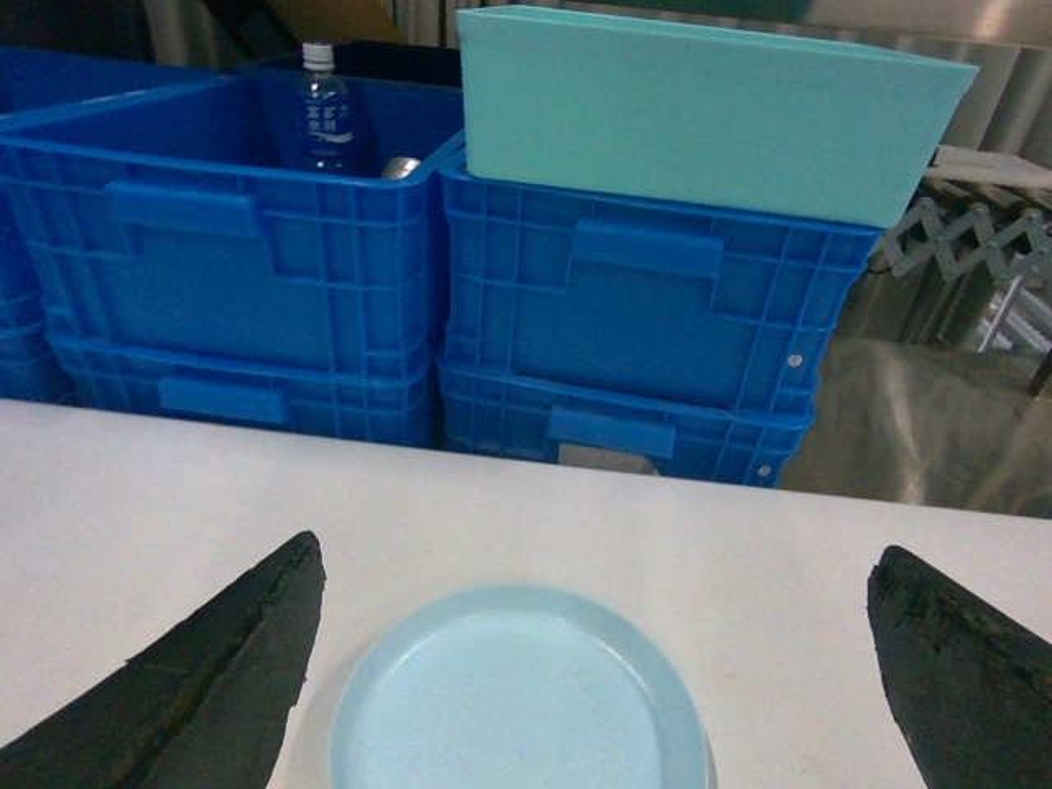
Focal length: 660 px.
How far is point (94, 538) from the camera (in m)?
0.43
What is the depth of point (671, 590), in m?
0.43
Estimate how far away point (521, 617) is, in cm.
40.4
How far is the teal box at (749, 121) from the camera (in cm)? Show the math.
Actual size ≈ 30.4 cm
Opposite edges: (461, 85), (938, 145)
Apparent size = √((938 - 461)² + (145 - 85)²) = 481 px
Depth = focal length · actual size / apparent size = 660 · 30.4 / 481 = 41.7 cm
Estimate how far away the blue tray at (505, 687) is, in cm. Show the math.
Actual size ≈ 18.4 cm
Opposite edges: (344, 687), (686, 687)
Apparent size = 686 - 344 = 342 px
Depth = focal length · actual size / apparent size = 660 · 18.4 / 342 = 35.5 cm
